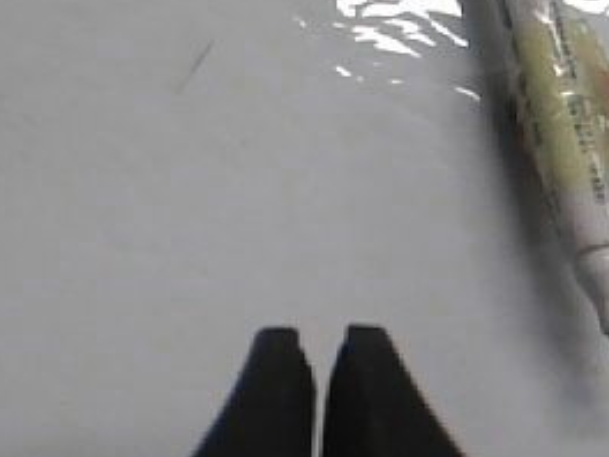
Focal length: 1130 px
(1) What distance is there between pixel (3, 333) and the uncapped marker at (561, 98) (inches)? Format: JSON
Solution: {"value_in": 5.6}
(2) How far is the uncapped marker at (561, 98) from where the picture was taken (inches)? Format: JSON
Solution: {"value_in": 10.3}
(3) What's the depth of pixel (314, 77) in this frame (inches)? Format: JSON
Solution: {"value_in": 11.5}
(4) Out of pixel (227, 448) and pixel (74, 211), which is closer in? Format: JSON
Solution: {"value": "pixel (227, 448)"}
